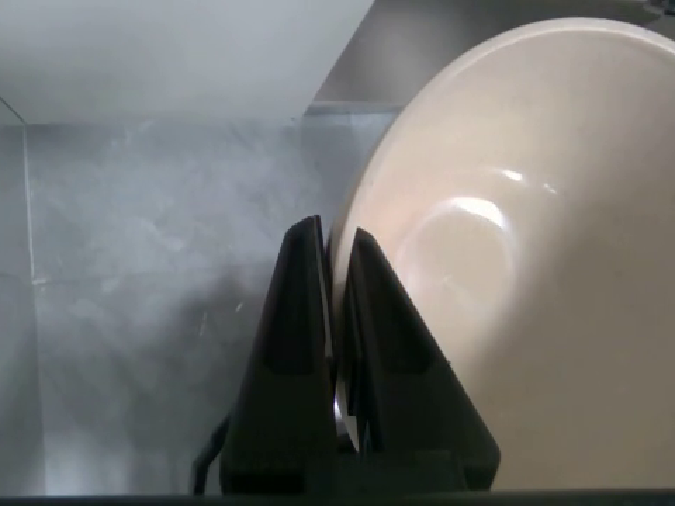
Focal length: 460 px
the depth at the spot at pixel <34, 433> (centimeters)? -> 63 cm
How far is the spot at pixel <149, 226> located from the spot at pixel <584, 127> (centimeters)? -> 71 cm
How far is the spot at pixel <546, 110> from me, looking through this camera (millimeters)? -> 142 mm
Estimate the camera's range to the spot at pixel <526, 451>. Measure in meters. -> 0.15 m
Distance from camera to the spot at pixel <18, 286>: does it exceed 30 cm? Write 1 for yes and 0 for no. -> 1
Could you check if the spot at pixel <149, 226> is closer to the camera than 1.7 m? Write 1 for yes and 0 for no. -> 1
